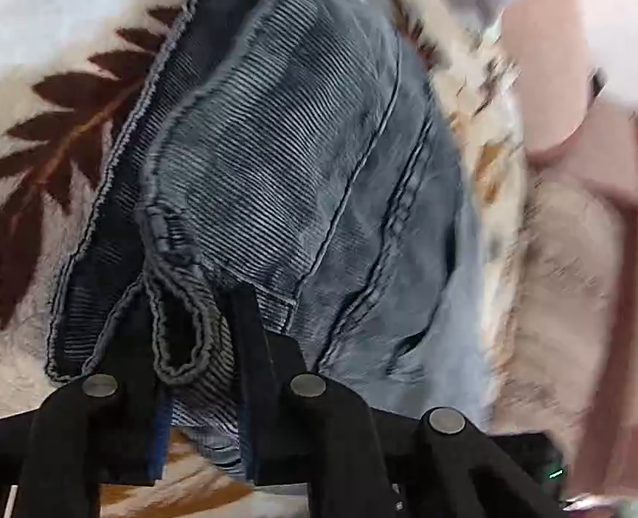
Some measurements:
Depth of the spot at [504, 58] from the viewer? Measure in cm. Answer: 70cm.
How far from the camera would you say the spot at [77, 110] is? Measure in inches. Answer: The camera is 4in from the spot at [77, 110].
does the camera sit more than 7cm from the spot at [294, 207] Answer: yes
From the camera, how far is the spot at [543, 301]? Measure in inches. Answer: It's roughly 33in from the lens.
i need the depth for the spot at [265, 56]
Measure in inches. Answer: It's about 5in away.
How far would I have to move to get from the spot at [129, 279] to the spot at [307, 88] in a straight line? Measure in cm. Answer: Looks like 8cm.
